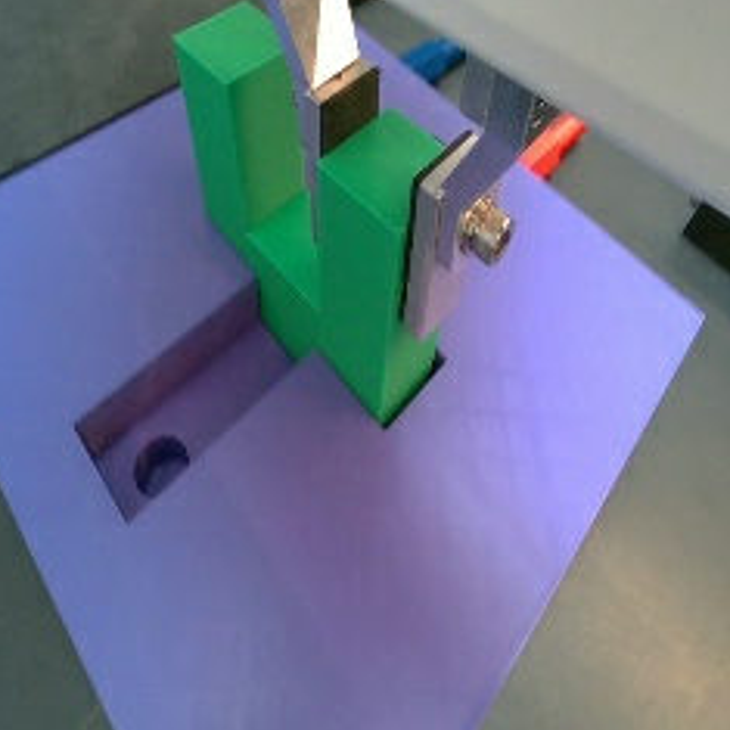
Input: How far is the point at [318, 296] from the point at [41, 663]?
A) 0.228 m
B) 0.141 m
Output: B) 0.141 m
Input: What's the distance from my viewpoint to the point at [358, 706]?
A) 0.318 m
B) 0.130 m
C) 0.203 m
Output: B) 0.130 m
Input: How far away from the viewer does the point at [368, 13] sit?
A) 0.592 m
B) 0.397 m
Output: B) 0.397 m
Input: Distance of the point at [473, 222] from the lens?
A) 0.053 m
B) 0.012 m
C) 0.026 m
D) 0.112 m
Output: D) 0.112 m
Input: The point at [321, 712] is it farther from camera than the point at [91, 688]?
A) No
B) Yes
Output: A) No
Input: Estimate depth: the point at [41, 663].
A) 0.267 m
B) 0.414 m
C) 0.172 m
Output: C) 0.172 m
